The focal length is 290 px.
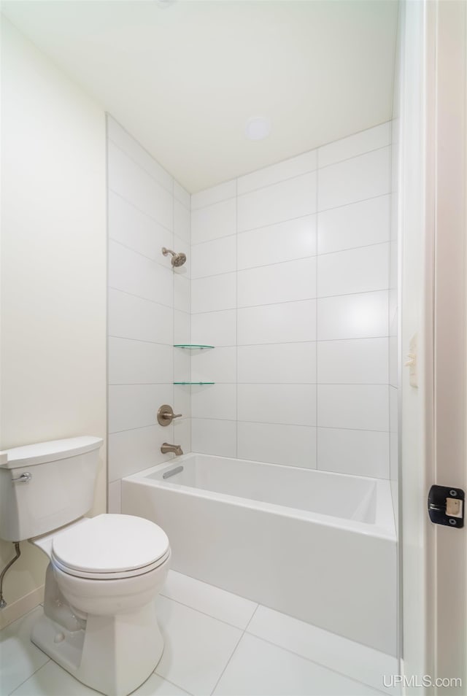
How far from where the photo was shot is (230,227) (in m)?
2.23

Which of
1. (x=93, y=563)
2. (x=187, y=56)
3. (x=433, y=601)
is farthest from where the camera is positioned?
(x=187, y=56)

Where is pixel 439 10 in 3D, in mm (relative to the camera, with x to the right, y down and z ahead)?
(358, -586, 504)

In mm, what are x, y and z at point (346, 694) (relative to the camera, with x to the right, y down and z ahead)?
(367, 1126, 945)

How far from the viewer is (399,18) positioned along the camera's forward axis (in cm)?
119

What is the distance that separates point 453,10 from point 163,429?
2086mm

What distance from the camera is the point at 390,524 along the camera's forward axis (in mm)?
1166

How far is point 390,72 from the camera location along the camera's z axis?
4.74ft

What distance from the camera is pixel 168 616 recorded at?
1.25 meters

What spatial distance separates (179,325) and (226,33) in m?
1.59

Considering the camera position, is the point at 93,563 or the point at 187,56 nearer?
the point at 93,563

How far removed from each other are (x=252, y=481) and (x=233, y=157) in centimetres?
225

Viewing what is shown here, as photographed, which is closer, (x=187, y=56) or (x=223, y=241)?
(x=187, y=56)

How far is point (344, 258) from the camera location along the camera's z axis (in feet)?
5.98

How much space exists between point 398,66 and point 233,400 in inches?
78.7

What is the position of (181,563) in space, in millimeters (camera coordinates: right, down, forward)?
(-270, 1114, 1501)

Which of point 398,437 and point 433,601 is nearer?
point 433,601

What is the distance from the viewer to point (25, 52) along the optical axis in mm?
1303

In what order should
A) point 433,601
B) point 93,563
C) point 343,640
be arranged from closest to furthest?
1. point 433,601
2. point 93,563
3. point 343,640

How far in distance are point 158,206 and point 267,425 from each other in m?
1.73

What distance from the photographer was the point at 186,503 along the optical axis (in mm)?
1490

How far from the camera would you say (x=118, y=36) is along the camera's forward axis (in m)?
1.29

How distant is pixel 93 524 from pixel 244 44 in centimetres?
218
